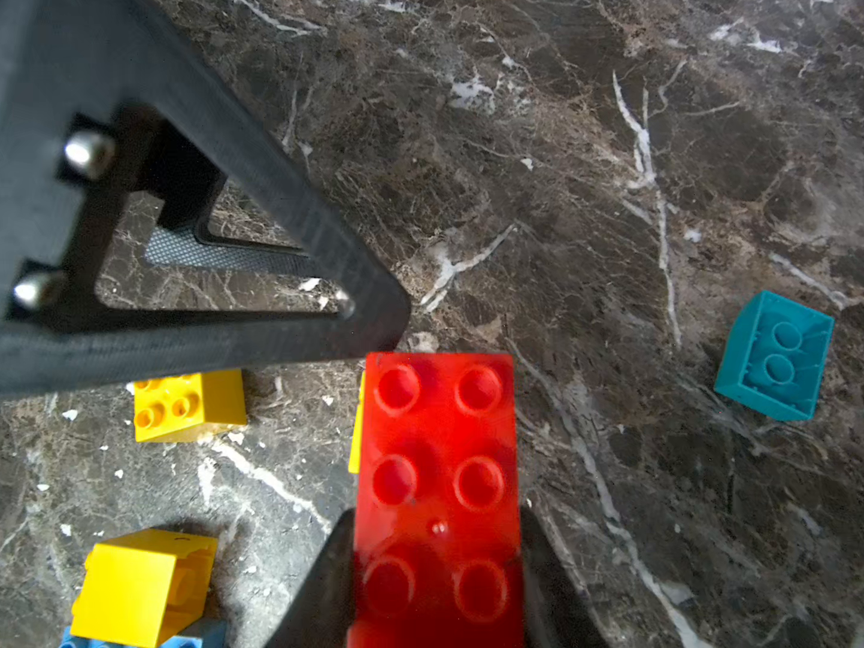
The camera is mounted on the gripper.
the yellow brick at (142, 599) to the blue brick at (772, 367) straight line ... 12 inches
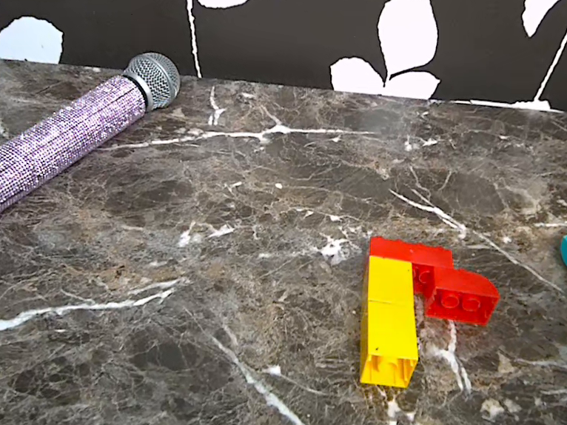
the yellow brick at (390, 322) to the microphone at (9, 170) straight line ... 11 inches
